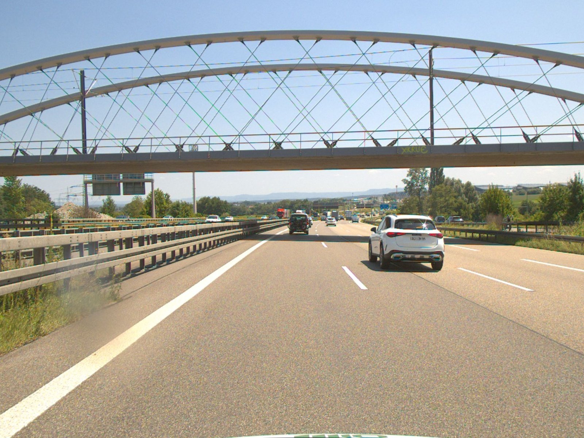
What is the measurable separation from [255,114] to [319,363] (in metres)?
38.1

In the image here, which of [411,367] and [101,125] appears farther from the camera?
[101,125]

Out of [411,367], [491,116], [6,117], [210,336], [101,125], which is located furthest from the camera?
[6,117]

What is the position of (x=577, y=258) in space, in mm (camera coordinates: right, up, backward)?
(11617, -1521, -23657)

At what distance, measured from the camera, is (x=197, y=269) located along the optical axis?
16961 millimetres

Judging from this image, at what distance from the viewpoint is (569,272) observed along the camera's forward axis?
1702 cm

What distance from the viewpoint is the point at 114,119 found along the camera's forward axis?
1787 inches

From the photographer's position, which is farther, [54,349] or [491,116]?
[491,116]

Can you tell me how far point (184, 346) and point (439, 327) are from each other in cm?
356

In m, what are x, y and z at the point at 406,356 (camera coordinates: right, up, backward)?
(1.27, -1.46, -6.53)

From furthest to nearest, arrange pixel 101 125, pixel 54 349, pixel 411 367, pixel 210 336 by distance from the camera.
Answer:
pixel 101 125, pixel 210 336, pixel 54 349, pixel 411 367

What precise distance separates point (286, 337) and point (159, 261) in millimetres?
12993

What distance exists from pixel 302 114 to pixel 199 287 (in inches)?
1218

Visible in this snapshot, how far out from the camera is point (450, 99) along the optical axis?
132 ft

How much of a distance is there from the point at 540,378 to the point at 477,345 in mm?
1442

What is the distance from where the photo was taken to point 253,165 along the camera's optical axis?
48.3 meters

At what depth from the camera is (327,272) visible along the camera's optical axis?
16.5 meters

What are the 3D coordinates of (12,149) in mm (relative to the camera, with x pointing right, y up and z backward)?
(-21597, 5098, -46137)

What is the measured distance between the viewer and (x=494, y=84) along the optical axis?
1547 inches

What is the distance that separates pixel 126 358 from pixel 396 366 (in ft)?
9.32

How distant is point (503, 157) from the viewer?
4188cm

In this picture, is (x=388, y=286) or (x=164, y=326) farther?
(x=388, y=286)

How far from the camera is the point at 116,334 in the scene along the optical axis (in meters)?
7.61
